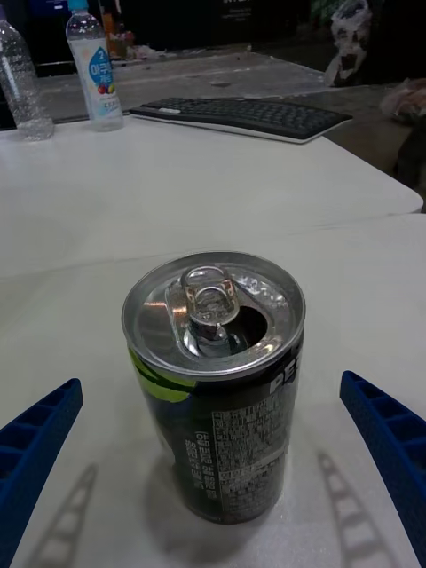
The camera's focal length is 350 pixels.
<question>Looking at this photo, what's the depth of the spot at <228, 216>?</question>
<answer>36.2 centimetres or so.</answer>
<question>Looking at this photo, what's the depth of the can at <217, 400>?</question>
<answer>8.7 centimetres or so.</answer>
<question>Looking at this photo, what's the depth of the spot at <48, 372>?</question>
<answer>21.8 centimetres or so.</answer>
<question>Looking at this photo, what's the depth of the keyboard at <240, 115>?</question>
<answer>59.7 centimetres or so.</answer>
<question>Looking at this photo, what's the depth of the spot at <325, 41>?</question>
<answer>461.3 centimetres or so.</answer>
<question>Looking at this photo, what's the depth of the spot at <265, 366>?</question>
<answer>8.6 centimetres or so.</answer>
